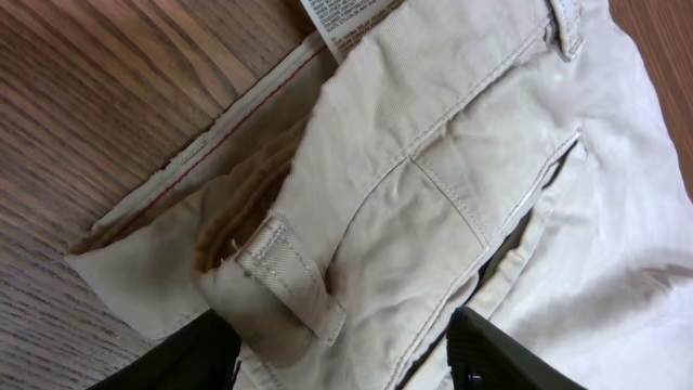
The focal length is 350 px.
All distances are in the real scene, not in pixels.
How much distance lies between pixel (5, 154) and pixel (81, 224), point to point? about 2.9 cm
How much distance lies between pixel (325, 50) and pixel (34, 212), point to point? about 11.6 cm
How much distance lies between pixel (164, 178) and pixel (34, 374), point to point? about 7.8 cm
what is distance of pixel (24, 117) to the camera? about 10.8 cm
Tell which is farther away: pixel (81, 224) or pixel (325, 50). pixel (325, 50)
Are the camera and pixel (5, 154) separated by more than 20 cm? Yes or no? no
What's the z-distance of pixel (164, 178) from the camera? about 12.5 cm
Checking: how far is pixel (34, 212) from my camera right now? about 11.1 cm
